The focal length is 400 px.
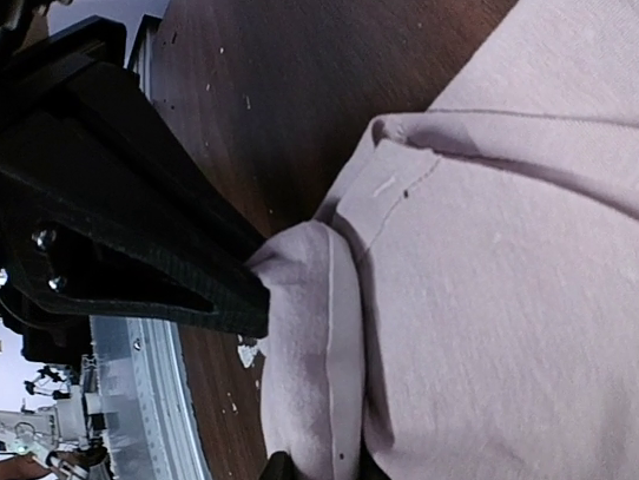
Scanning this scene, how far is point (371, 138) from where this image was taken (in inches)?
3.74

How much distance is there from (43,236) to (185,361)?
15.3 cm

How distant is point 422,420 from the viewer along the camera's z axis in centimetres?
8.0

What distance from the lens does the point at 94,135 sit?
9.3 cm

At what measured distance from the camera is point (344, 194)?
10.3 cm

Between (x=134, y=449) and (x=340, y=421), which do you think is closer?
(x=340, y=421)

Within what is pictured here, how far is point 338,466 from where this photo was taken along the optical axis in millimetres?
78

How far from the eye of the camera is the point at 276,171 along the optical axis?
0.471 ft

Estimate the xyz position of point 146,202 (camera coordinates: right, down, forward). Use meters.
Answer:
(-0.040, -0.009, 0.087)

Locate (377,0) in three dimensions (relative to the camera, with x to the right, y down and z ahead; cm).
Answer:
(1.7, -7.1, 10.4)

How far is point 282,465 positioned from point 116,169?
3.11 inches

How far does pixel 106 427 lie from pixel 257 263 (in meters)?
0.673

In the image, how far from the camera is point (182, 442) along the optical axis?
0.230m

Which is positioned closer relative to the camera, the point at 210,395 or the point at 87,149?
the point at 87,149

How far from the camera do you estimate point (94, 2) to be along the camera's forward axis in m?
0.339

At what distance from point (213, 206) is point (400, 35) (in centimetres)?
6.7

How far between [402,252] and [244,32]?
0.484 feet

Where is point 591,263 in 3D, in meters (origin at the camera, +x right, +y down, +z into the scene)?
(0.045, 0.004, 0.055)

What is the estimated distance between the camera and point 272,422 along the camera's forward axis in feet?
0.292

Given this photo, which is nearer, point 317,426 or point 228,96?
point 317,426

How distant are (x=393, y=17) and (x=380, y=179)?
0.160 ft

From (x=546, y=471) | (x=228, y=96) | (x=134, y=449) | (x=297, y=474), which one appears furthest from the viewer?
(x=134, y=449)

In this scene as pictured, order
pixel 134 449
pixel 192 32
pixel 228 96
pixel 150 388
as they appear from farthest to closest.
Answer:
pixel 134 449 → pixel 150 388 → pixel 192 32 → pixel 228 96
